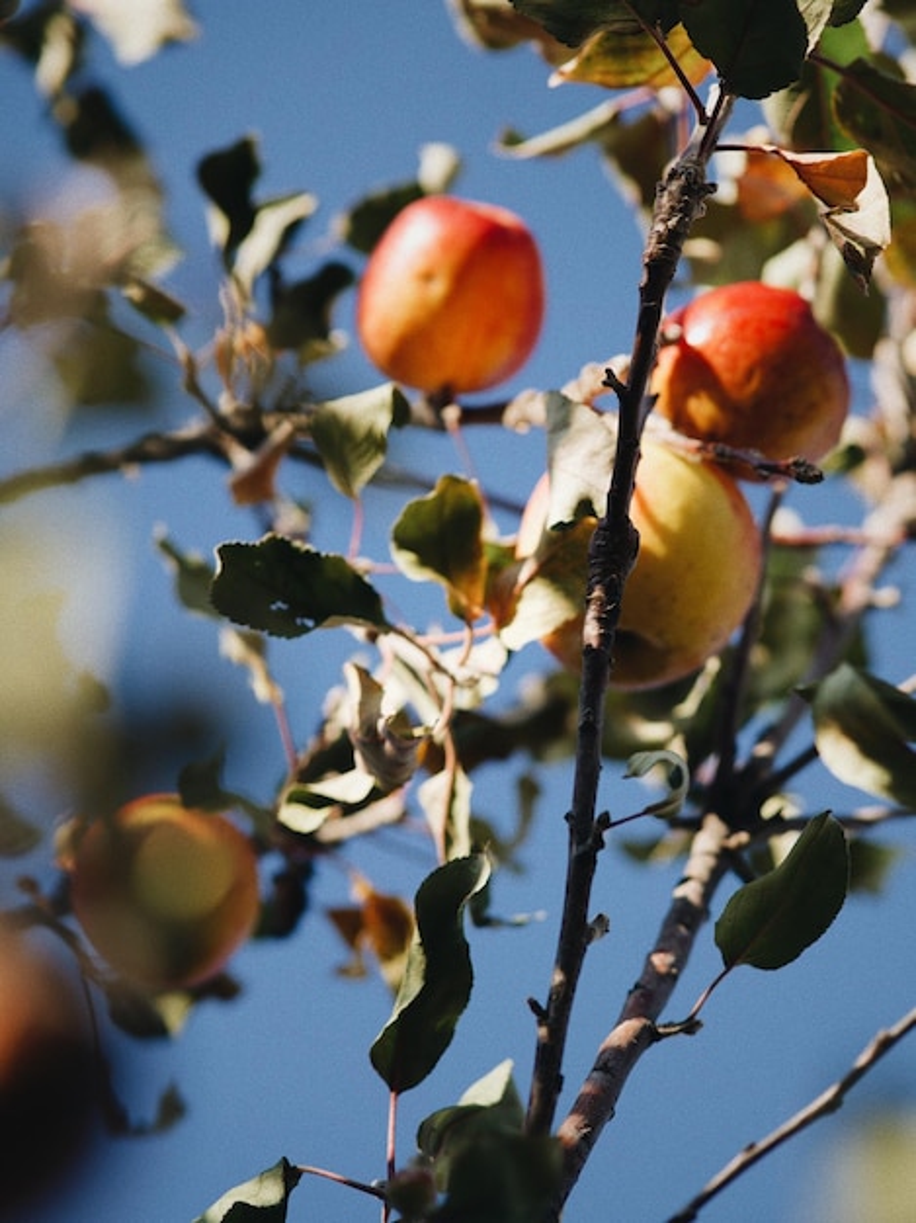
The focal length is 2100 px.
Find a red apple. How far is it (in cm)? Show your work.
Pixel: (752, 374)
Edge pixels: (663, 331), (844, 417)
Span in the image = sqrt((844 - 663)^2 + (417 - 331)^2) = 200 px
Real span: about 6.7 cm
Distance = focal length * real span / span in the image = 2100 * 6.7 / 200 = 70.3 cm
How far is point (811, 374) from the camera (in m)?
0.707
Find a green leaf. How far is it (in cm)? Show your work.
Pixel: (432, 977)
Edge pixels: (399, 1091), (471, 854)
Span in the image = sqrt((471 - 399)^2 + (1091 - 854)^2) = 248 px
Real span: about 6.7 cm
Distance = focal length * real span / span in the image = 2100 * 6.7 / 248 = 56.7 cm
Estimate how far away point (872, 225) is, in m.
0.559
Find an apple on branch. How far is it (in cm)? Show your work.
Pixel: (661, 581)
Edge pixels: (500, 632), (756, 526)
Span in the image = sqrt((756 - 500)^2 + (632 - 526)^2) = 277 px
Real span: about 8.8 cm
Distance = focal length * real span / span in the image = 2100 * 8.8 / 277 = 66.7 cm
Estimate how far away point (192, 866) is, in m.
0.765
